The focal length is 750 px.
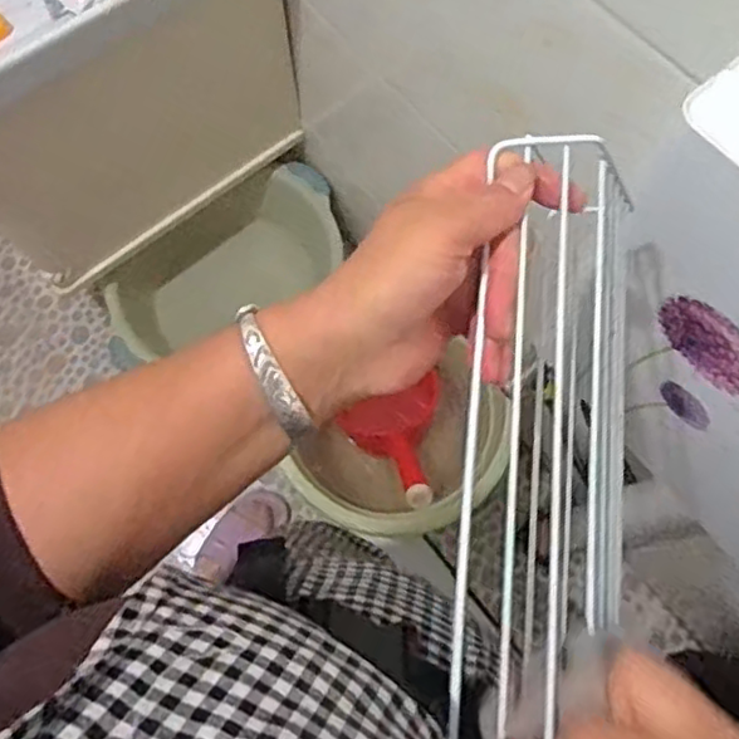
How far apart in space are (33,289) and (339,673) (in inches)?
46.74

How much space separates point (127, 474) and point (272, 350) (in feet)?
0.237

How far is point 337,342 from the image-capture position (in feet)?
0.997

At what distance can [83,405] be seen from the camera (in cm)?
31.0

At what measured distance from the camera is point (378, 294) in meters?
0.297

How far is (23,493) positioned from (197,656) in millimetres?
100

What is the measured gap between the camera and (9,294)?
1277 mm

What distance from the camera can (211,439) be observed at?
30.9 cm

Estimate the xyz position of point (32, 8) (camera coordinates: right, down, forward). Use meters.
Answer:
(-0.352, -0.374, 0.700)

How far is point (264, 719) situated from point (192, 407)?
0.113m

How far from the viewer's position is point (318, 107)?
43.40 inches

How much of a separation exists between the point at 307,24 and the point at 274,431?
71.4cm

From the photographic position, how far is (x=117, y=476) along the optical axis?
0.990ft

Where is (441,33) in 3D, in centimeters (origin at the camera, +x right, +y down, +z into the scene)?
(7.0, -33.5, 68.8)

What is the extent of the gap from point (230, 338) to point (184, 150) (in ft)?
2.569

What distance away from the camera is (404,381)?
329 mm

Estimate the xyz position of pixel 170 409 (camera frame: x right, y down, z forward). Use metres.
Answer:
(-0.079, 0.012, 0.302)

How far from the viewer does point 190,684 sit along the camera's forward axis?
240 millimetres
